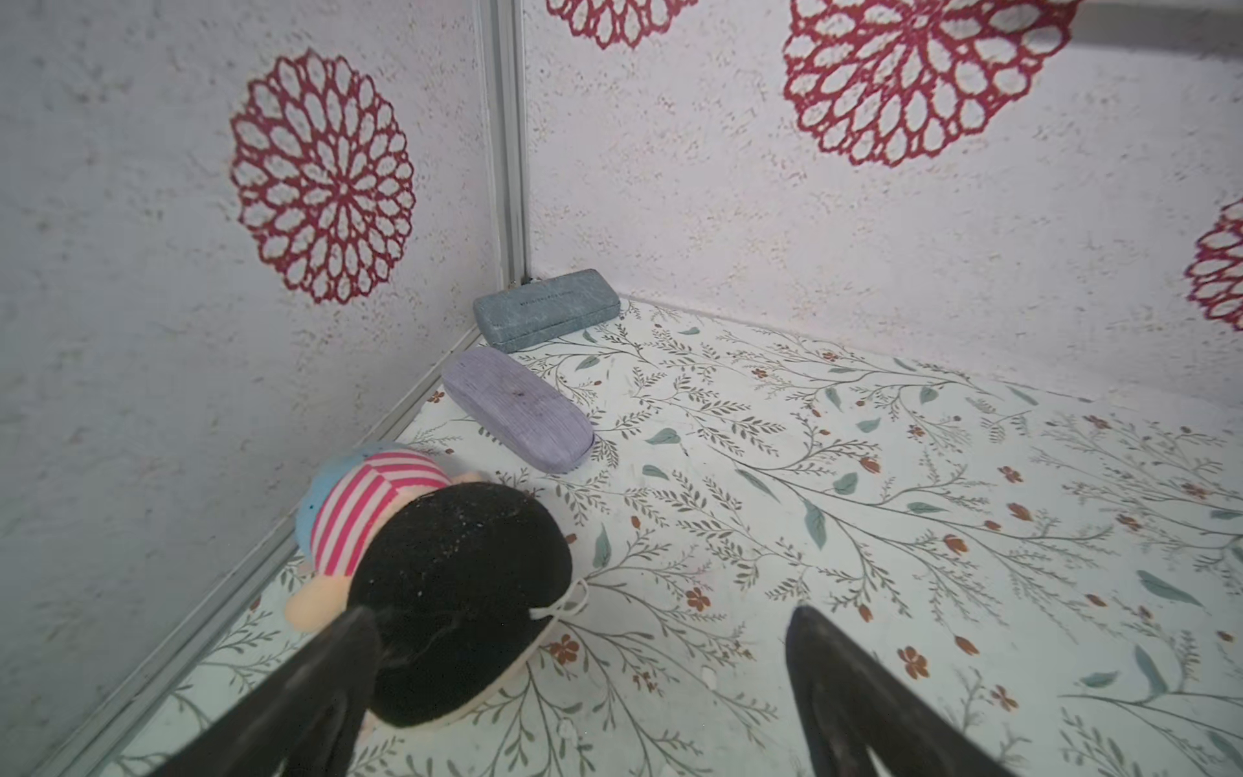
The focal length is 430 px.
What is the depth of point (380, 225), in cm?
39.6
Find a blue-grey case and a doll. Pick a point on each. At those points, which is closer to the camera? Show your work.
Blue-grey case: pixel (544, 309), depth ≈ 47.3 cm
Doll: pixel (456, 592), depth ≈ 18.5 cm
Comparison: 18.5 < 47.3
Closer: doll
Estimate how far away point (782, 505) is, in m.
0.339
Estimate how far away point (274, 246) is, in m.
0.311
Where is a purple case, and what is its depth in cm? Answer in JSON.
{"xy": [518, 407], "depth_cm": 35.8}
